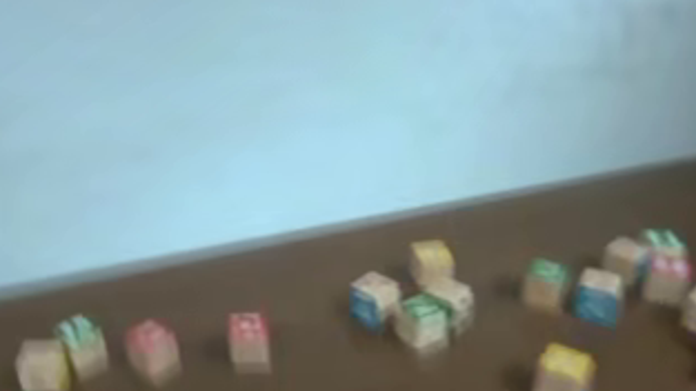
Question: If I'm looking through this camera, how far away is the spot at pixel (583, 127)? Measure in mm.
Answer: The spot at pixel (583, 127) sits about 869 millimetres away.

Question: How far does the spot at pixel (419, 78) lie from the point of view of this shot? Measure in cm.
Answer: Around 75.5 centimetres.

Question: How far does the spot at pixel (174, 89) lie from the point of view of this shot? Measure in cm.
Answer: Maybe 65.8 centimetres.

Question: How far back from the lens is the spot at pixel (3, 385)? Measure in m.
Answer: That's 0.545 metres.

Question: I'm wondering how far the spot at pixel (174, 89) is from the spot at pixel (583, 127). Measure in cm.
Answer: Roughly 47.5 centimetres.

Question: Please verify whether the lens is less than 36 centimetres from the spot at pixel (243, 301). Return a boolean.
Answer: False

